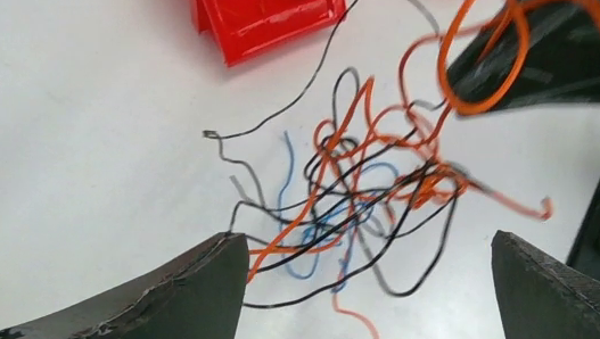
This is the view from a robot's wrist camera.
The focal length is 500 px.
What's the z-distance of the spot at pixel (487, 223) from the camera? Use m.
0.430 m
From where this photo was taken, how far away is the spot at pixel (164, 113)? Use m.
0.429 m
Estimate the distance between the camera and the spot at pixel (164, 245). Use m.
0.393 m
